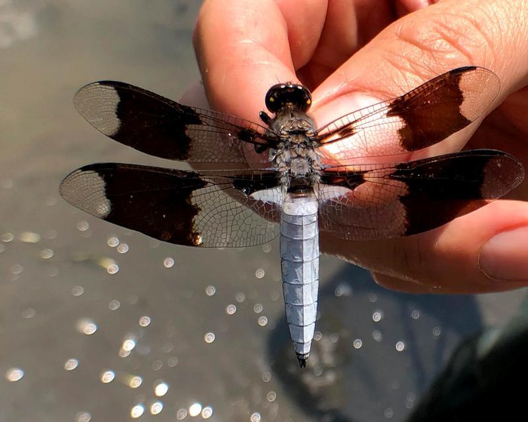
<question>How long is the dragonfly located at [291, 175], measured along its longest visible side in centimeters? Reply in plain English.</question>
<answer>About 7 cm.</answer>
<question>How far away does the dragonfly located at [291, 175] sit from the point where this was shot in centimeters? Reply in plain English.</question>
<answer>Roughly 11 cm.</answer>
